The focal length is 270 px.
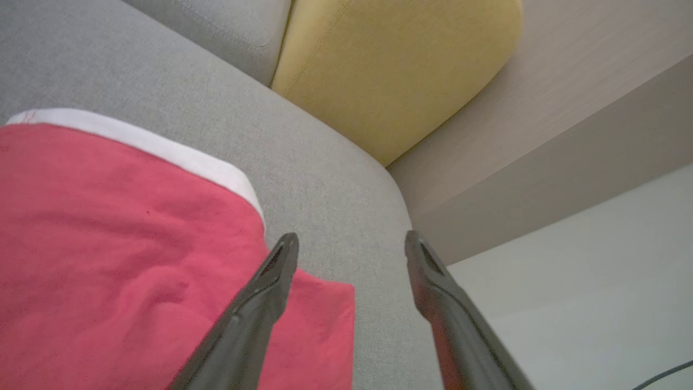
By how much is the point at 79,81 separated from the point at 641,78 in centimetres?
61.6

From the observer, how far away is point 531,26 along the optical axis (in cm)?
50.4

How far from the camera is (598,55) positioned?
0.381 meters

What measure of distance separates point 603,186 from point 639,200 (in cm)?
9.7

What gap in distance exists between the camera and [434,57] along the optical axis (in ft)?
1.370

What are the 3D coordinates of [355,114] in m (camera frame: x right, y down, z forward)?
(0.017, -0.188, 0.492)

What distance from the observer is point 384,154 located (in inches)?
22.31

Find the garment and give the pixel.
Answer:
[124,244]

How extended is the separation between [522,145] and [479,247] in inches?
10.16

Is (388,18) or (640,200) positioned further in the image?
(640,200)

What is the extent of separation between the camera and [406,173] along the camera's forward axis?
24.39 inches

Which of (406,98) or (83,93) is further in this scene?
(406,98)

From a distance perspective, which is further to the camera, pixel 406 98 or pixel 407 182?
pixel 407 182

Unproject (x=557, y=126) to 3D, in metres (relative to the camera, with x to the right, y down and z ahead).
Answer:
(0.317, -0.136, 0.393)

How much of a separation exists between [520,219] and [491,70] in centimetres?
28.3

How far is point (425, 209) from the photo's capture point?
0.533 meters

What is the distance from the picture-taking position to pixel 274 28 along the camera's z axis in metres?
0.583

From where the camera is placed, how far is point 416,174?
59.5 centimetres
